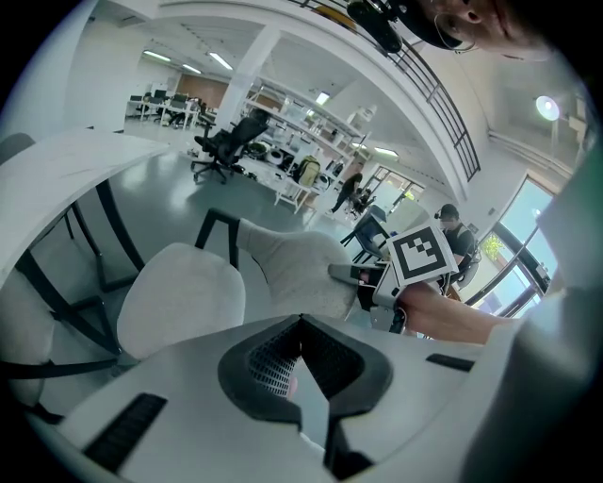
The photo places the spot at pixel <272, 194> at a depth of 2.31 m.
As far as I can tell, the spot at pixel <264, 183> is 2.56 m from the camera.
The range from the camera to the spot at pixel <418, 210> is 3.36 m.
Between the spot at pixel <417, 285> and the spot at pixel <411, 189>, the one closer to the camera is the spot at pixel <417, 285>.
